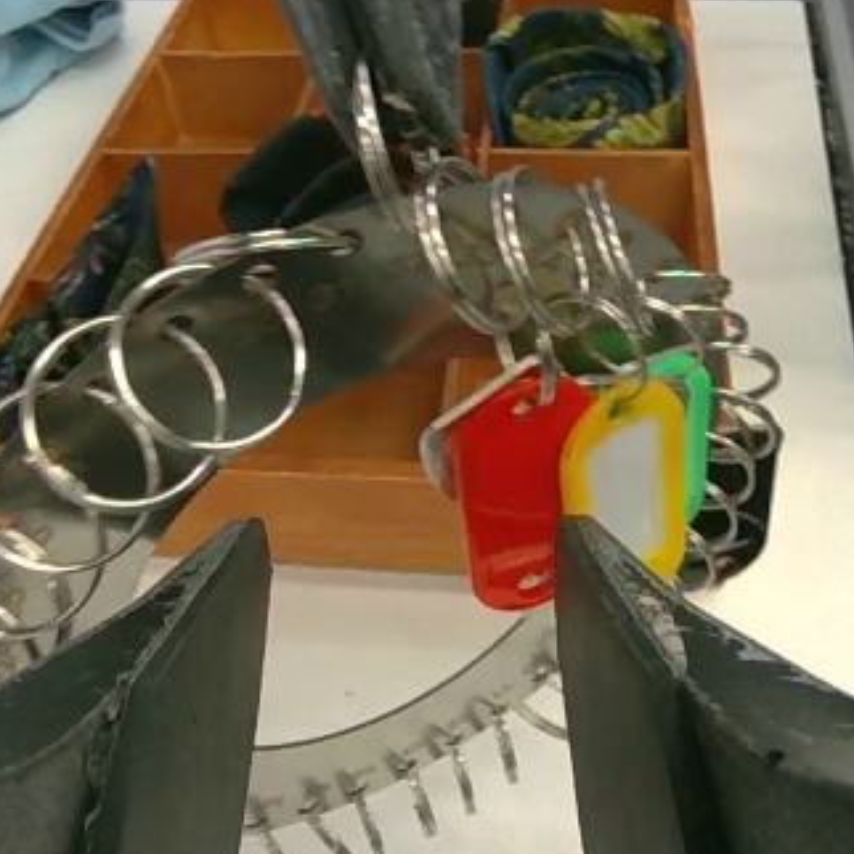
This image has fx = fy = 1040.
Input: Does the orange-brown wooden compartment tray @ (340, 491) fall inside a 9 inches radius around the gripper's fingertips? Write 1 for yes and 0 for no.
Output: 1
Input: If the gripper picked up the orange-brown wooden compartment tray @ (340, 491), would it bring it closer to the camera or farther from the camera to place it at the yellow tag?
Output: closer
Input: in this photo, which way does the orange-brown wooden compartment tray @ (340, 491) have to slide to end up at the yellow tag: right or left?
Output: right
